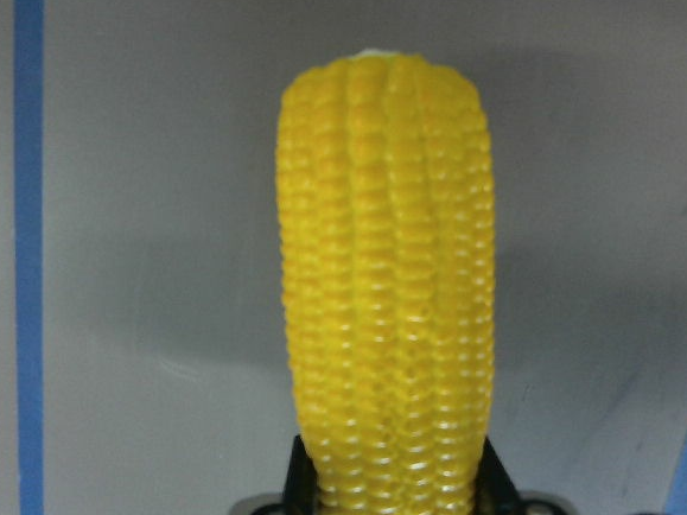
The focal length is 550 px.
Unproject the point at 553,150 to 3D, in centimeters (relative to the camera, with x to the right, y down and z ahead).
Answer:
(6.5, -3.3, 17.0)

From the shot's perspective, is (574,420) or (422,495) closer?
(422,495)

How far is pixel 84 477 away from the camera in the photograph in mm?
206

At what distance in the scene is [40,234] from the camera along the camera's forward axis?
0.188 metres

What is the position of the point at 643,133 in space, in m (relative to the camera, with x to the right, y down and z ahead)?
(0.092, -0.038, 0.167)

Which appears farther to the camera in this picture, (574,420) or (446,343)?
(574,420)

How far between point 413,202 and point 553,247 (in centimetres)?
8.8

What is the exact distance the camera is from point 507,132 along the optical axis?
17.0 cm

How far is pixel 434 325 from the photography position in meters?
0.111

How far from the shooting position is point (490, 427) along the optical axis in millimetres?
190

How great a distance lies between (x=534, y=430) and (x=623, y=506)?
0.145 ft

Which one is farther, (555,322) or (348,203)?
(555,322)

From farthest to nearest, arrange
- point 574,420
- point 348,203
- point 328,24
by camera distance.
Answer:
point 574,420 → point 328,24 → point 348,203

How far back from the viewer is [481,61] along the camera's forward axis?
0.545 ft

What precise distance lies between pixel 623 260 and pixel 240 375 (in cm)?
13.4

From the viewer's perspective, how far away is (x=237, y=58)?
0.172 meters

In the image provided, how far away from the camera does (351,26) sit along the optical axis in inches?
6.57

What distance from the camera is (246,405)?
0.195 meters

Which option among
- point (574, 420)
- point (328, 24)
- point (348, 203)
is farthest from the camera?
point (574, 420)

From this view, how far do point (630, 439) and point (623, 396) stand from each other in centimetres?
1.6

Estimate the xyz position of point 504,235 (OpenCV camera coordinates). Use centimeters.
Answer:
(5.2, -0.7, 17.6)

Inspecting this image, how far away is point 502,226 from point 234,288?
91 millimetres

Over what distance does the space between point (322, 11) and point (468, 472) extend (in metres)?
0.135
